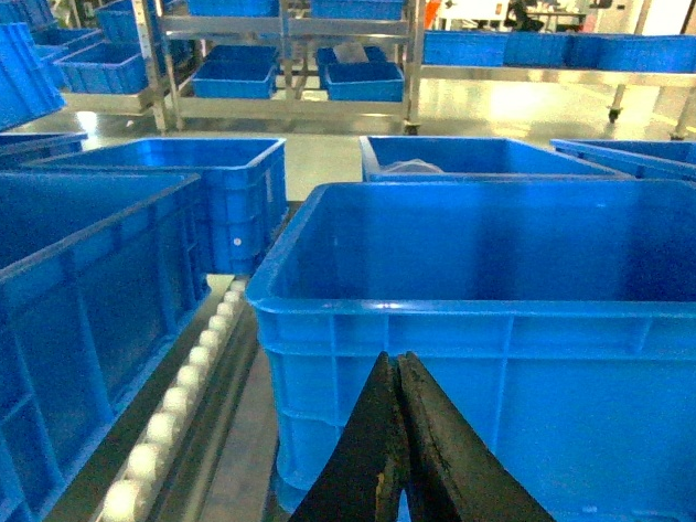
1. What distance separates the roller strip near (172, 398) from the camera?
42.5 cm
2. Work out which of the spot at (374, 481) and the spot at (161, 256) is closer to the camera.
the spot at (374, 481)
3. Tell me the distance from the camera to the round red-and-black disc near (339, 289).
I can't see the round red-and-black disc here.
